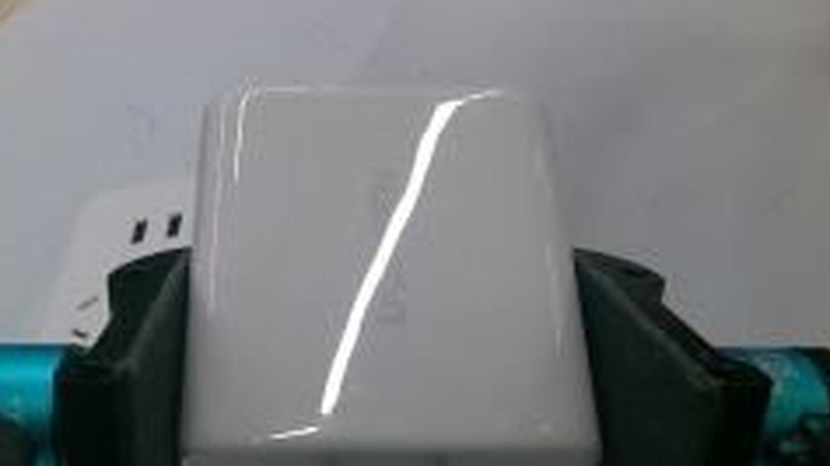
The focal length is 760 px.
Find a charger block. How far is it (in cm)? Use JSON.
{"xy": [386, 362], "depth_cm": 7.4}
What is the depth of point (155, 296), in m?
0.08
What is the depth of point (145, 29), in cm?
47.2
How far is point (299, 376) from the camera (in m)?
0.07
